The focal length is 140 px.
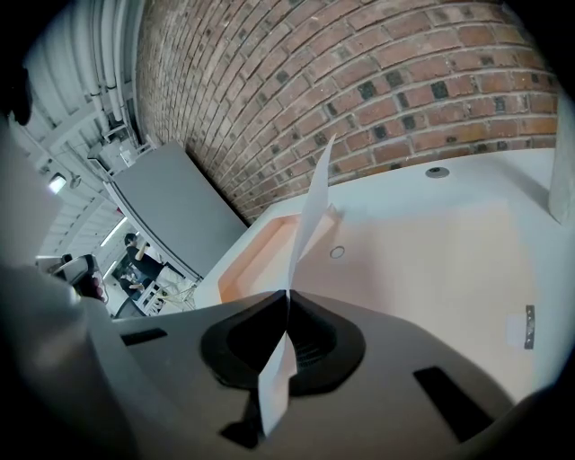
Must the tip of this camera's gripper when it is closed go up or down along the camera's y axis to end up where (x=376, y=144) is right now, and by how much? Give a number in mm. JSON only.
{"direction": "up", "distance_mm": 291}

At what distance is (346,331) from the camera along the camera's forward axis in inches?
1.85

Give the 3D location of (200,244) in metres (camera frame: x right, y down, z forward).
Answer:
(-0.574, 0.121, 0.798)

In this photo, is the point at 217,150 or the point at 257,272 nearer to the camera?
the point at 257,272

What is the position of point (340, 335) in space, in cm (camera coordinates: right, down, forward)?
(2.1, 4.5, 4.5)

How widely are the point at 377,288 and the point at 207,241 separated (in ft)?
3.108

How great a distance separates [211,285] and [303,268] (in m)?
0.389

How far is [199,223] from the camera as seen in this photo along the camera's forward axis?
31.62 inches

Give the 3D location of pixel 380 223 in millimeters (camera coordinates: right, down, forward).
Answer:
(172, -6, 230)

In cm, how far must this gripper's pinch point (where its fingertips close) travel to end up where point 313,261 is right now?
16.5

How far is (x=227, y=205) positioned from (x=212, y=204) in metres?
0.114

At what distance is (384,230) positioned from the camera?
0.701 ft

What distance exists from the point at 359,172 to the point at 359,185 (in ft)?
0.224

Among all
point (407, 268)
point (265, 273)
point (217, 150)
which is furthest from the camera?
point (217, 150)

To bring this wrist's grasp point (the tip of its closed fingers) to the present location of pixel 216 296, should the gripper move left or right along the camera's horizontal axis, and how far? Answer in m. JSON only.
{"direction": "left", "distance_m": 0.220}

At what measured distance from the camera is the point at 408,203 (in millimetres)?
219

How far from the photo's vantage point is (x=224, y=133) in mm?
568

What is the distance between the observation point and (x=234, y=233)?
3.209ft

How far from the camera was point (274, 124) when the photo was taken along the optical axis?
0.432 metres

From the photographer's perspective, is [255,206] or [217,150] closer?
[217,150]

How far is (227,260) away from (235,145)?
548mm

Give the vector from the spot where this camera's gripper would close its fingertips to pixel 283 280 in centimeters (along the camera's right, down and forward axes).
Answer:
(-0.4, 5.8, 16.0)

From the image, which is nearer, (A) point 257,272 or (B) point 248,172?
(A) point 257,272

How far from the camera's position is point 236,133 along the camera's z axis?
53.7 cm

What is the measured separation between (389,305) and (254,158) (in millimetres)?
690

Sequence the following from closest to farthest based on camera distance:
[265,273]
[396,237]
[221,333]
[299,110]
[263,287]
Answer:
[221,333] < [396,237] < [263,287] < [265,273] < [299,110]

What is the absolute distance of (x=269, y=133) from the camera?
1.543 ft
